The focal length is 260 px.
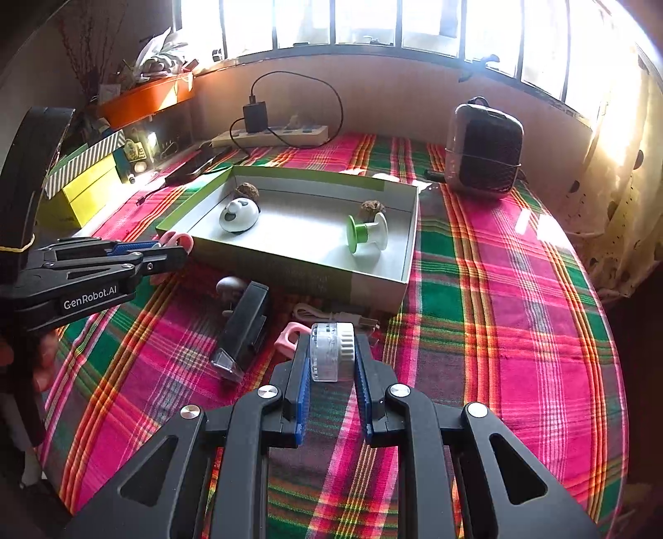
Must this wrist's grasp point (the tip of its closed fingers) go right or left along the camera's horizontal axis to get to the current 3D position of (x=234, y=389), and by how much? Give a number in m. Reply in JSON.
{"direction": "left", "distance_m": 0.063}

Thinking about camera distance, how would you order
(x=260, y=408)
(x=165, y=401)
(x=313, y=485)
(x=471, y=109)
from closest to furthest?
1. (x=260, y=408)
2. (x=313, y=485)
3. (x=165, y=401)
4. (x=471, y=109)

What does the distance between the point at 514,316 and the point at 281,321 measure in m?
0.195

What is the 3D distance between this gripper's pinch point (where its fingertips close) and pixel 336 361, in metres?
0.027

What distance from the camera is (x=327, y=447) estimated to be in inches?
4.86

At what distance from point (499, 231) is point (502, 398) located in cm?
21.1

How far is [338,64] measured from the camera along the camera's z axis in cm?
40.6

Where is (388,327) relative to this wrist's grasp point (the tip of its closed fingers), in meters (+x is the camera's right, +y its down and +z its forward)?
(0.041, -0.001, 0.049)

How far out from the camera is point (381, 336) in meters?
0.174

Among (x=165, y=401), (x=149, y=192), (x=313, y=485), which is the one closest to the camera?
(x=313, y=485)

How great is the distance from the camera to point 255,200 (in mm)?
280

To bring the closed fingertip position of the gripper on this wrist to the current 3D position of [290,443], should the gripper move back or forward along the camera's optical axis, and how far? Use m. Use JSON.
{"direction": "back", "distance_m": 0.065}

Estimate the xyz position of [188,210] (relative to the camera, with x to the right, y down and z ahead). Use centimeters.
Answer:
(-16.0, -7.7, 25.1)

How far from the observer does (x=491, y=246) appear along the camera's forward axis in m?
0.241

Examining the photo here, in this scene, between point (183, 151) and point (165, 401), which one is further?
point (183, 151)

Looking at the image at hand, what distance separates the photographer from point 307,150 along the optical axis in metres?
0.431

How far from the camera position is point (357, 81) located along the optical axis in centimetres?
42.8

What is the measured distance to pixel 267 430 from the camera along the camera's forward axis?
6.5 cm

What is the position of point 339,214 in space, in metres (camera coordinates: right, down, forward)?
(0.011, -0.068, 0.271)

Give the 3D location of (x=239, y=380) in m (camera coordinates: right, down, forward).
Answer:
(-0.057, 0.064, 0.144)

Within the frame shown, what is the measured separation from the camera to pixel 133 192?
1.234 ft

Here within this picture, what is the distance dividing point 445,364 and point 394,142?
0.476 meters

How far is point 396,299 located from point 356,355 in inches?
3.15

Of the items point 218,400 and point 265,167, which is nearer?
point 218,400

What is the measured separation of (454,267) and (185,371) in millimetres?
241

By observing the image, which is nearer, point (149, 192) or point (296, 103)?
point (149, 192)

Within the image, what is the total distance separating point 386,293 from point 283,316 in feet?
0.252
